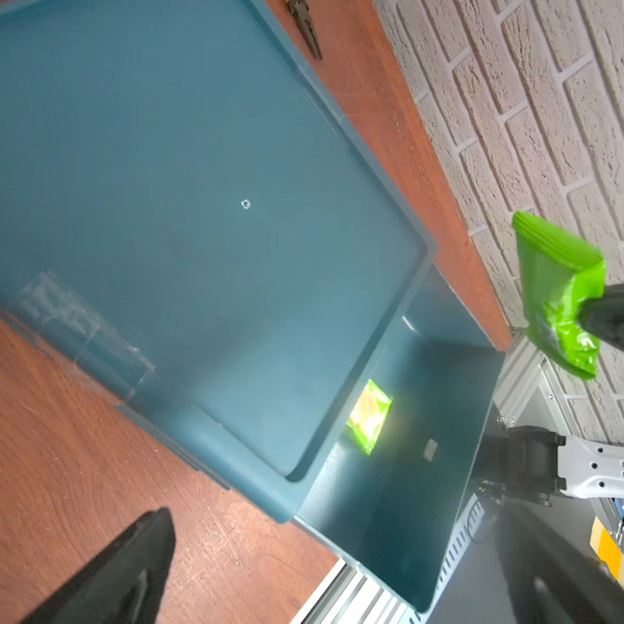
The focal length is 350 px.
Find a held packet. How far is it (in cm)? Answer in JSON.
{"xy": [555, 291], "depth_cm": 15.6}
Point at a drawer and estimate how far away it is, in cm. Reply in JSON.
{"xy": [419, 502], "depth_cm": 24.3}
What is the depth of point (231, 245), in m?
0.162
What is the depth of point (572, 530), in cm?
69.4
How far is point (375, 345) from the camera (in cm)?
19.6
